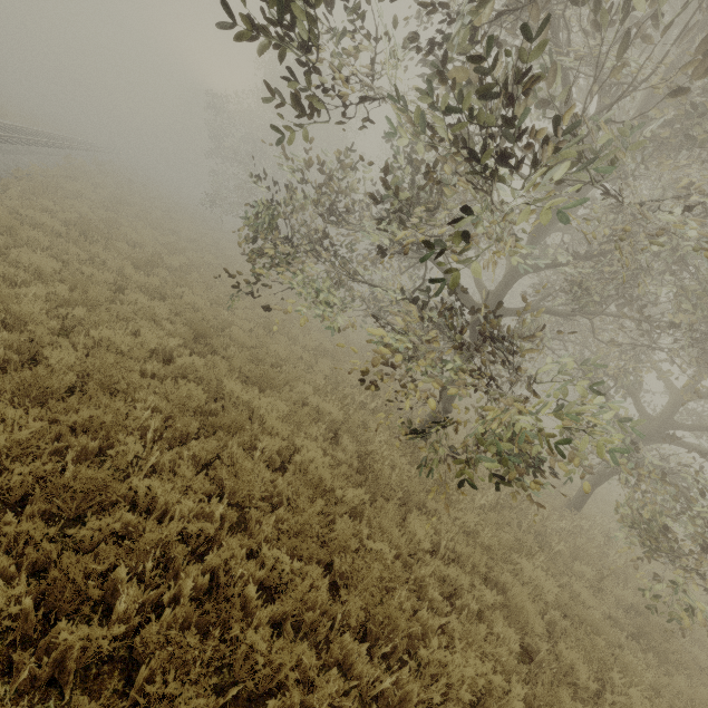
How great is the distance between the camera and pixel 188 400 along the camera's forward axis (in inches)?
233

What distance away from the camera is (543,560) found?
24.4 feet

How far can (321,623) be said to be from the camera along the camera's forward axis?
159 inches

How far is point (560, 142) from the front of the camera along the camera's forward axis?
9.07ft

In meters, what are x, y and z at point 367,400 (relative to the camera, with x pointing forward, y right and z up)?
(10.21, 0.38, -1.34)

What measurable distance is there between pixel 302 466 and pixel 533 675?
14.4ft

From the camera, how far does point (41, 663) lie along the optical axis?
2.54 m

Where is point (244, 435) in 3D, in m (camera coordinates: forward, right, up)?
(6.14, -1.88, -1.40)

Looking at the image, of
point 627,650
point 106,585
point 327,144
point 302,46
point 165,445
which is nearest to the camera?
point 106,585

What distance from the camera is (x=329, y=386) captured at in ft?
31.0

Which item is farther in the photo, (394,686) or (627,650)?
(627,650)

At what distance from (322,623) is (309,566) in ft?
1.91

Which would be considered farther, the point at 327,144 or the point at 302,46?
the point at 327,144

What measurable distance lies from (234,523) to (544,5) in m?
6.95

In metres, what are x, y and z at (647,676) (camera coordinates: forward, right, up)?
(5.66, 4.64, -5.10)

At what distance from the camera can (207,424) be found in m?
6.33

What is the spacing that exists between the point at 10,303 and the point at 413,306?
6.61 meters

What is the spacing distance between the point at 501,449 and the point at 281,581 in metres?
2.98

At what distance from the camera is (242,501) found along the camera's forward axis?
526 cm

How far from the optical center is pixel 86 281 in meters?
7.84

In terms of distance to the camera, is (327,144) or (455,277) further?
(327,144)

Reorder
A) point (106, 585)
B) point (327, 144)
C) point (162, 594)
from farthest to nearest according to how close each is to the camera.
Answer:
point (327, 144) > point (162, 594) > point (106, 585)
